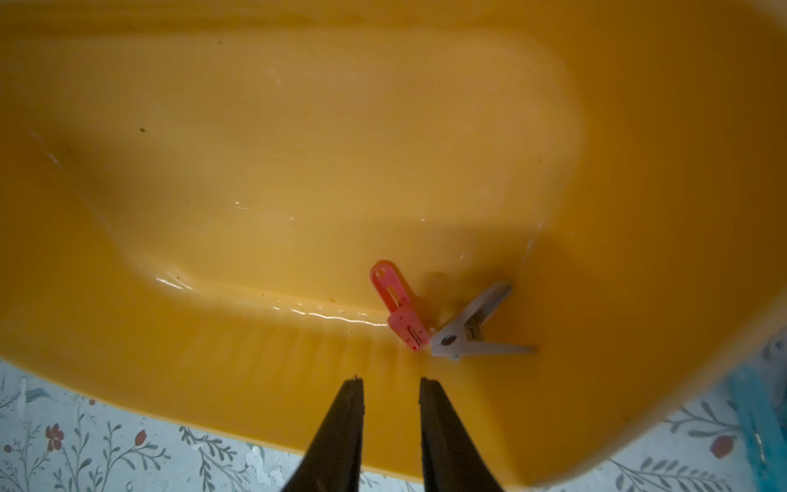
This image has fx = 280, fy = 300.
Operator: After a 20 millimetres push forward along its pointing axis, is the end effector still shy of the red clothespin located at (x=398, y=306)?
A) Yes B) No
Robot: A) Yes
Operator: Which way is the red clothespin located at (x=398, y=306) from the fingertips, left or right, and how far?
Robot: 3 millimetres right
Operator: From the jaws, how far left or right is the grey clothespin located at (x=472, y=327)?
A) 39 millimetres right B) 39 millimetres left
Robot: A) 39 millimetres right
